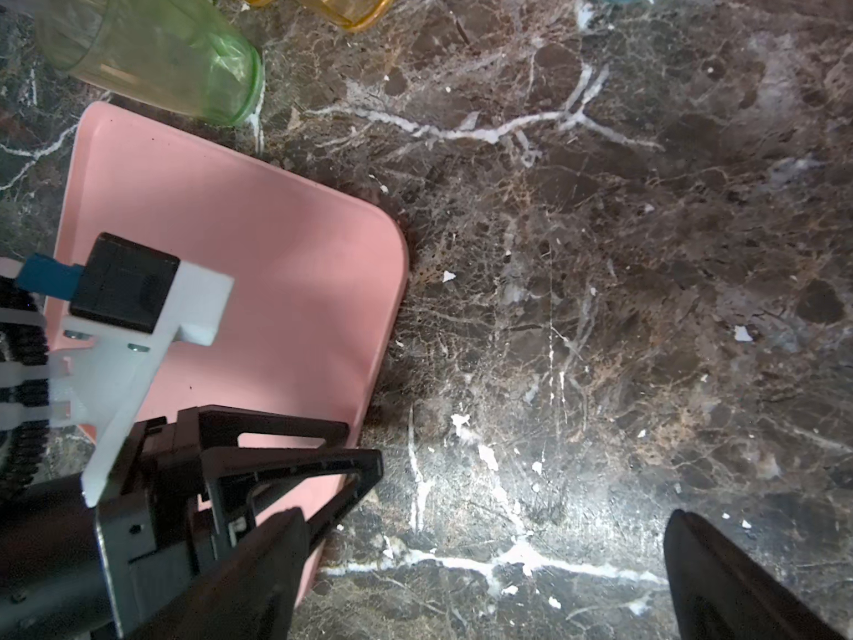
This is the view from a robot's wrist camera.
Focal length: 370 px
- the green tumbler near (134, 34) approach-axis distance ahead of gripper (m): 0.19
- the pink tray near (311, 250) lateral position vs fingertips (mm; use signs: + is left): 112
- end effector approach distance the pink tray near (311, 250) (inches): 7
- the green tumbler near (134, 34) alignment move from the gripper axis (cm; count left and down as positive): (19, -13)
